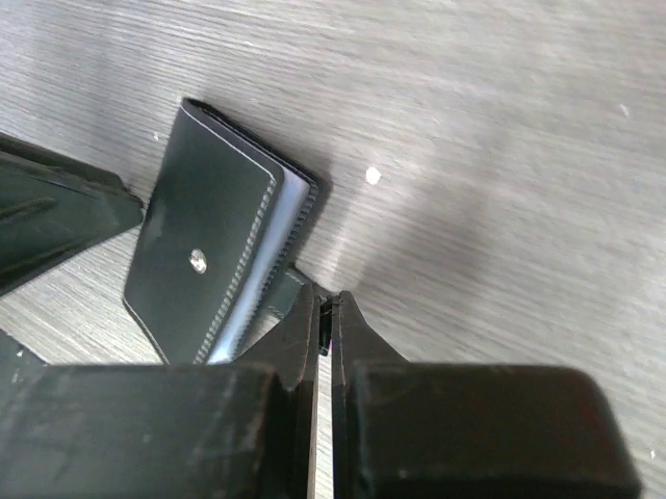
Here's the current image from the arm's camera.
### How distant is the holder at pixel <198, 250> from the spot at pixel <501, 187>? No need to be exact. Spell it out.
one hundred fifteen millimetres

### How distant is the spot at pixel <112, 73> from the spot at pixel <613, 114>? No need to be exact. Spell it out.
two hundred eighteen millimetres

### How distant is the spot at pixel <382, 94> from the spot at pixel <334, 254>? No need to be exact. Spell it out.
sixty-five millimetres

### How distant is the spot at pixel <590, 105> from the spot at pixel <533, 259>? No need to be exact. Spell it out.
fifty-one millimetres

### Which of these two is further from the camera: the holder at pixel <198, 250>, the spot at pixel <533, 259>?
the holder at pixel <198, 250>

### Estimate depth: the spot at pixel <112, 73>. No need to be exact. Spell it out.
two hundred four millimetres

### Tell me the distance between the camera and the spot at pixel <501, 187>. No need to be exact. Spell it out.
one hundred thirty-eight millimetres

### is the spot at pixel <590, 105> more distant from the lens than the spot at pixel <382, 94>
no

